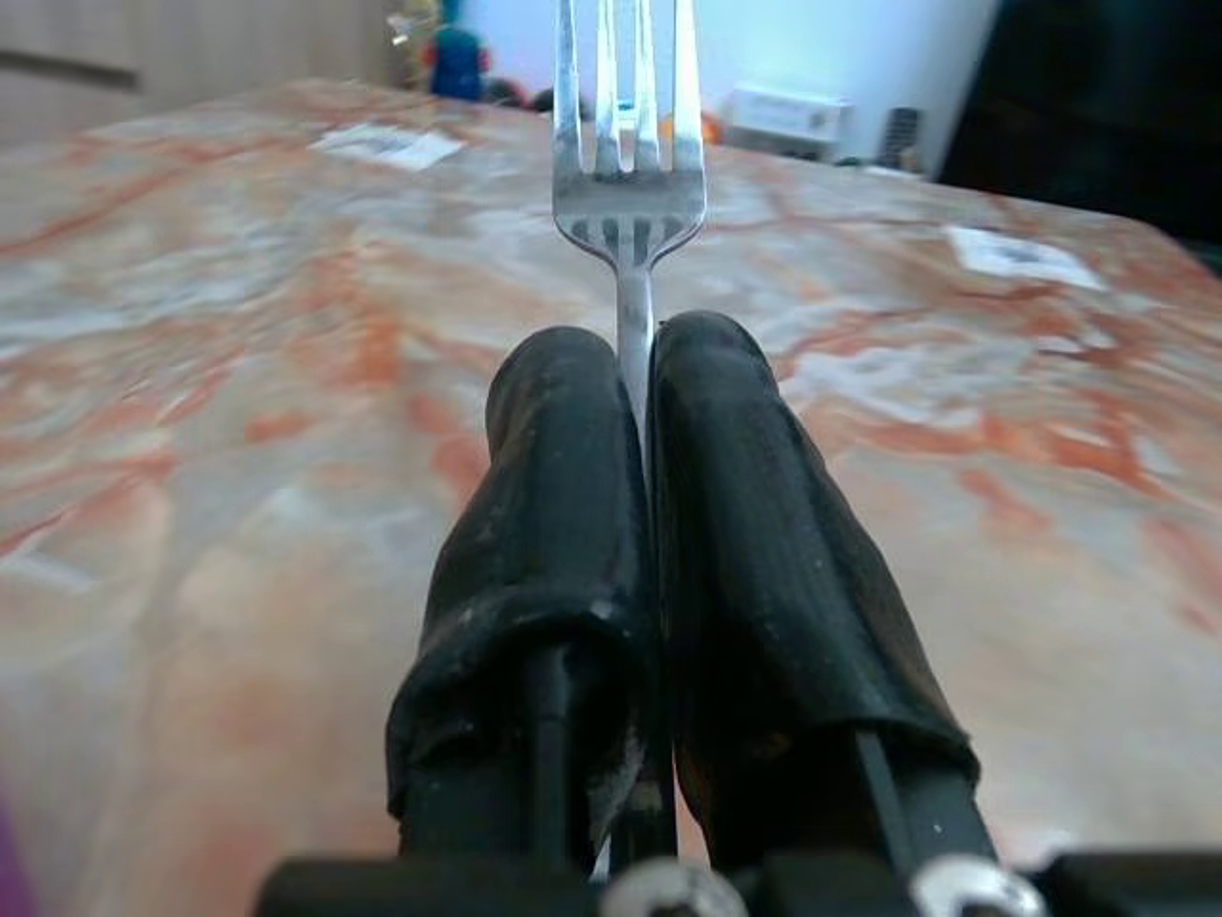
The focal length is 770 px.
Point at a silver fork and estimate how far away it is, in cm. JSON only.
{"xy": [634, 214], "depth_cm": 11.9}
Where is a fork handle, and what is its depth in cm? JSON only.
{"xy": [634, 287], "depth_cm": 11.3}
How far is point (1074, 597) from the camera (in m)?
0.270
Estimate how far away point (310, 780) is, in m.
0.182
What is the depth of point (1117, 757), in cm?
21.5
